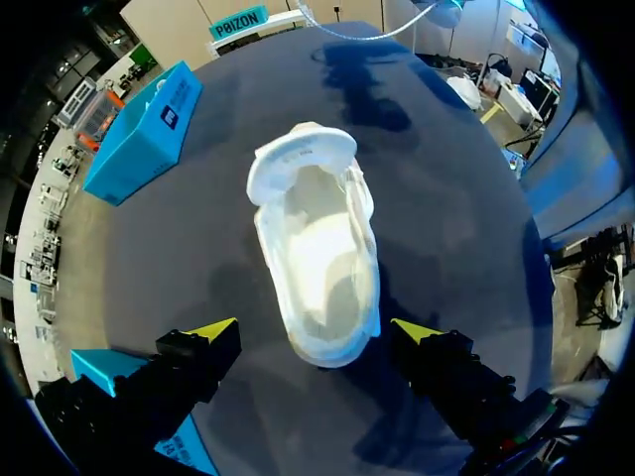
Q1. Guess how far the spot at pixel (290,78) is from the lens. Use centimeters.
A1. ~38.0 centimeters

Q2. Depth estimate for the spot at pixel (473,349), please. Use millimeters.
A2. ~186 millimeters

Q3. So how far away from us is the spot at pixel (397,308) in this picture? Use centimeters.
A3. ~22.4 centimeters

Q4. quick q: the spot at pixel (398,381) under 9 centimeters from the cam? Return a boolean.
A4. false

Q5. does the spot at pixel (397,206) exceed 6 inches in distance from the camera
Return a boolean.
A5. true

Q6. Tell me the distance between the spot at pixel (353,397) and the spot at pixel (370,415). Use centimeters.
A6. ~3.8 centimeters

